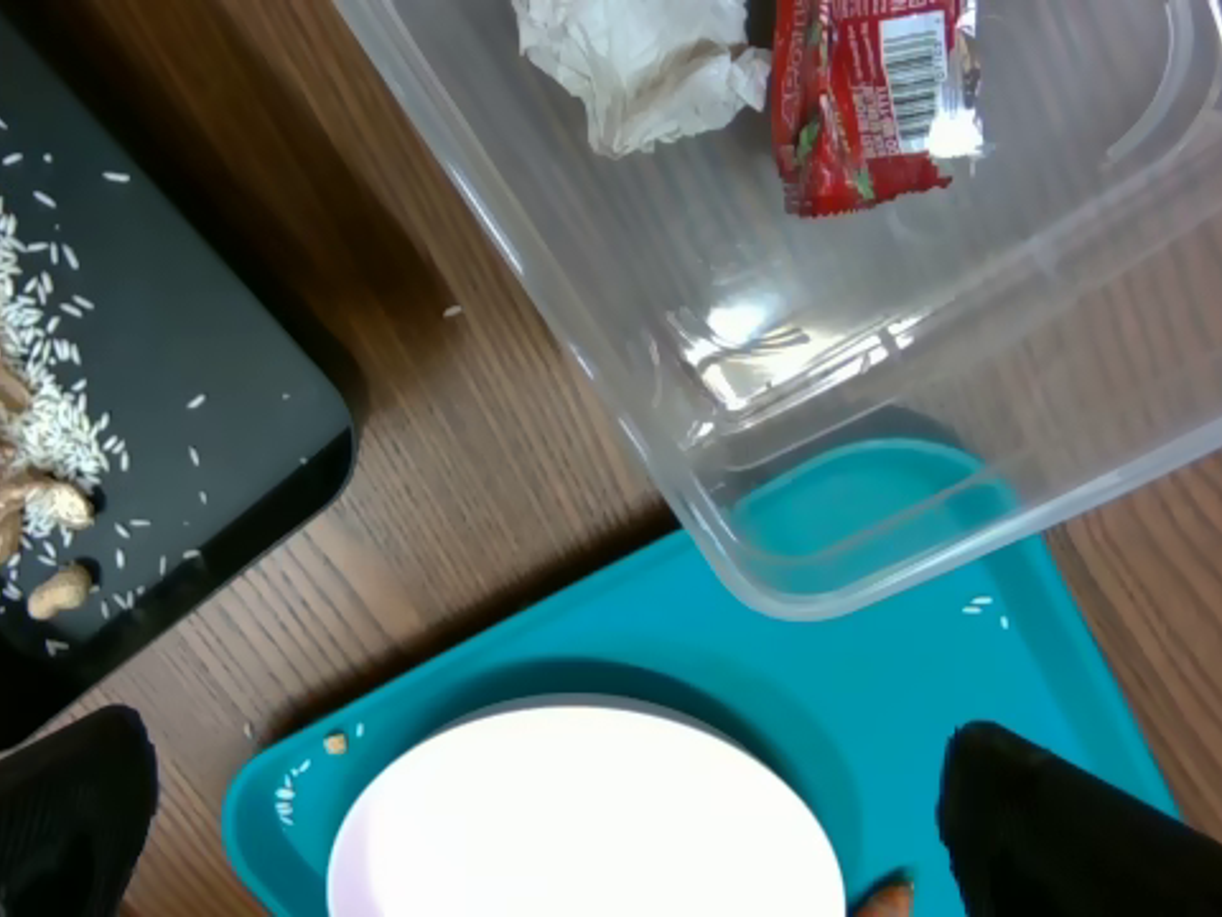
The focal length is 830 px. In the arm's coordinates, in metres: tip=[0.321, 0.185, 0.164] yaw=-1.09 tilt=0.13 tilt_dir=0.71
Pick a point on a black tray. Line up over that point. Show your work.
Black tray: pixel (194, 329)
Going straight down, the gripper lands at: (564, 390)
Gap right in the image ≈ -0.114 m
Gap up in the image ≈ 0.018 m
Image right, in the arm's axes = (cos(yaw), sin(yaw)) = (cos(-1.09), sin(-1.09)) = (0.462, -0.887)
Image up, in the arm's axes = (-sin(yaw), cos(yaw)) = (0.887, 0.462)
Move = gap right · image right + gap up · image up = -0.114 · (0.462, -0.887) + 0.018 · (0.887, 0.462) = (-0.037, 0.109) m
Goal = tip + move = (0.321, 0.185) + (-0.037, 0.109) = (0.284, 0.294) m
Distance to move = √((-0.037)² + 0.109²) = 0.115 m
Lined up to begin with (within 0.02 m)? 0.115 ≥ 0.02, so no
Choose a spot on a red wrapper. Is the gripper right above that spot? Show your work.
Red wrapper: pixel (866, 80)
Going straight down, the gripper lands at: (564, 390)
Gap right in the image ≈ 0.074 m
Gap up in the image ≈ 0.086 m
Image right, in the arm's axes = (cos(yaw), sin(yaw)) = (cos(-1.09), sin(-1.09)) = (0.462, -0.887)
Image up, in the arm's axes = (-sin(yaw), cos(yaw)) = (0.887, 0.462)
Move = gap right · image right + gap up · image up = 0.074 · (0.462, -0.887) + 0.086 · (0.887, 0.462) = (0.110, -0.026) m
Goal = tip + move = (0.321, 0.185) + (0.110, -0.026) = (0.431, 0.159) m
Distance to move = √(0.110² + (-0.026)²) = 0.113 m
Lined up (within 0.02 m)? 0.113 ≥ 0.02, so no
